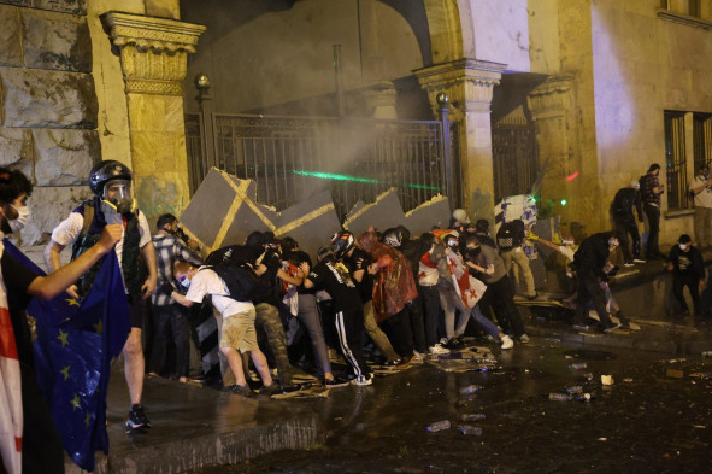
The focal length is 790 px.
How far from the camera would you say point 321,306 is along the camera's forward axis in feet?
30.3

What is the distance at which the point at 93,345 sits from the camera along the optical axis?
3752mm

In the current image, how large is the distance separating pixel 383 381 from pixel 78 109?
4.46m

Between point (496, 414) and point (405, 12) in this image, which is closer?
point (496, 414)

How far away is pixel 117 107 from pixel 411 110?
8.27 m

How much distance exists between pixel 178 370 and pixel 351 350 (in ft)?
6.18

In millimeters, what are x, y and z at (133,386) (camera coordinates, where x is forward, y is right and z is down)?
(5568, -1578, 1058)

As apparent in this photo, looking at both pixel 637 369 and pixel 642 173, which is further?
pixel 642 173

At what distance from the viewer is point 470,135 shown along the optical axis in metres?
13.9

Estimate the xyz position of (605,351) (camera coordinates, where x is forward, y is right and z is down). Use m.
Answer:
(10.42, 3.30, 1.51)

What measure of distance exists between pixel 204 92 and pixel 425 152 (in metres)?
4.73

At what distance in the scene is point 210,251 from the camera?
979 centimetres

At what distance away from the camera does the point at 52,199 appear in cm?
826

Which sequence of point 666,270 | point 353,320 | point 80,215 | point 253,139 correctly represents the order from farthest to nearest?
point 666,270
point 253,139
point 353,320
point 80,215

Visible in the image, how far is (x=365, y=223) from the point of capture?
38.8 ft

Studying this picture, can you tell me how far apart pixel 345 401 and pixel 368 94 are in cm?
967

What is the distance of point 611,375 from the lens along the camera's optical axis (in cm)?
854

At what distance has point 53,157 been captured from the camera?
27.1ft

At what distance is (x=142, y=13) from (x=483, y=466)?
664 cm

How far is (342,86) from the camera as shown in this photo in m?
16.9

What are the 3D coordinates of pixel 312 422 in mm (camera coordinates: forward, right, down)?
(6113, -337, 1441)

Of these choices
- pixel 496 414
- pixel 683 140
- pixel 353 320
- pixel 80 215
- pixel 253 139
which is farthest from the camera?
pixel 683 140

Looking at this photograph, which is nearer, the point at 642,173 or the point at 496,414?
the point at 496,414
